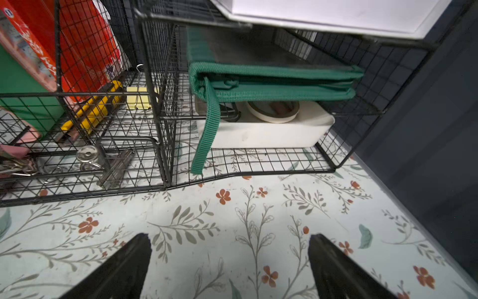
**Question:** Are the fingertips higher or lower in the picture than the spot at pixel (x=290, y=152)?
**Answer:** lower

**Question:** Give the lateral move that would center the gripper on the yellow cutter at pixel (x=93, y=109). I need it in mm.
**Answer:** 198 to the left

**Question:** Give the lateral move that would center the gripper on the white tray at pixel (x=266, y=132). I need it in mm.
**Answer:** 40 to the right

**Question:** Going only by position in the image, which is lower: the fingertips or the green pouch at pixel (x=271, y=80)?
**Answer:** the fingertips

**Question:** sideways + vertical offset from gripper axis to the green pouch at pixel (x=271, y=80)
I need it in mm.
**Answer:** 36 to the right / 70 up

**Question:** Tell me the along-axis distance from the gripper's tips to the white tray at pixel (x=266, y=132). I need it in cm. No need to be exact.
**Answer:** 13

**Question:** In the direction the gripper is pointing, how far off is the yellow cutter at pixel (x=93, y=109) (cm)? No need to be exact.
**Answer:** 17

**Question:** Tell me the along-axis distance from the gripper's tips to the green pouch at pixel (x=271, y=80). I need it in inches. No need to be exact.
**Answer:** 4

